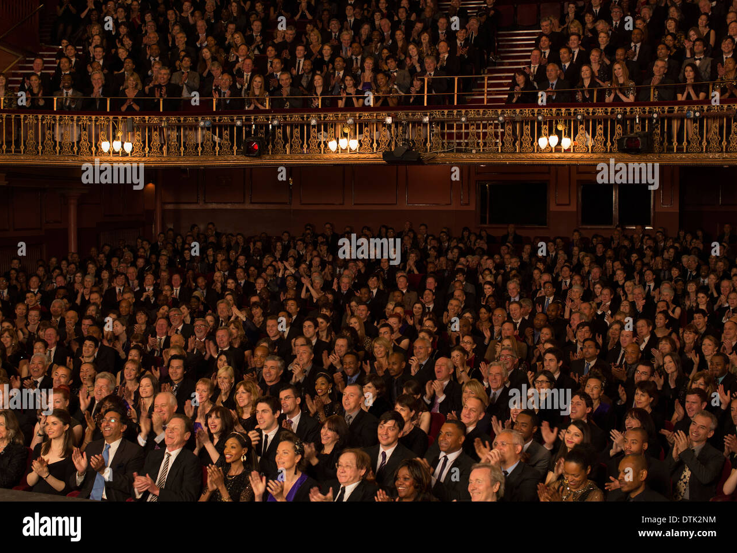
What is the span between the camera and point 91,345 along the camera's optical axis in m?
6.91

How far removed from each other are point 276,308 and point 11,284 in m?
3.79

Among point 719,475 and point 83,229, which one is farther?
point 83,229

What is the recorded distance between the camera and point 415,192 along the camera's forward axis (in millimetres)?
15585

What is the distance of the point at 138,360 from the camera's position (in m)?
6.16

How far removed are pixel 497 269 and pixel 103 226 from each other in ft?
26.3

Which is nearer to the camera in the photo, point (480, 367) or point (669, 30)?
point (480, 367)

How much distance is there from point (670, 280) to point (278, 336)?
4760 millimetres

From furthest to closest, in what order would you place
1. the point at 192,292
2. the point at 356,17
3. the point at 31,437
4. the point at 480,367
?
1. the point at 356,17
2. the point at 192,292
3. the point at 480,367
4. the point at 31,437

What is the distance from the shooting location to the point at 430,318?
7406 millimetres

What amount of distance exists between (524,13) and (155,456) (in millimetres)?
13207

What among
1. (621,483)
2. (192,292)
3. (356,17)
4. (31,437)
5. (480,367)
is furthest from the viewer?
(356,17)

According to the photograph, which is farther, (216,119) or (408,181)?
(408,181)

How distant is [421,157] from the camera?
10.9 meters

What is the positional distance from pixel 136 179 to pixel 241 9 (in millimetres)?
3573

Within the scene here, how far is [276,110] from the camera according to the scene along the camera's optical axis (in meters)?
11.4

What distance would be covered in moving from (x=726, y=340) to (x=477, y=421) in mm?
2778

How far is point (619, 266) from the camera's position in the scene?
30.6 feet

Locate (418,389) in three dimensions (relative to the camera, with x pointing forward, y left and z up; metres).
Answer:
(5.33, -0.32, -0.74)

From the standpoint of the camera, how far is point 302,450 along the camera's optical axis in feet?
14.4

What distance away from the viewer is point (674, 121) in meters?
10.2

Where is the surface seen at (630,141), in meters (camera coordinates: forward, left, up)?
(10.02, -3.21, 1.65)

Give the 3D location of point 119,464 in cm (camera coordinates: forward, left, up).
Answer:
(459, 139, -105)
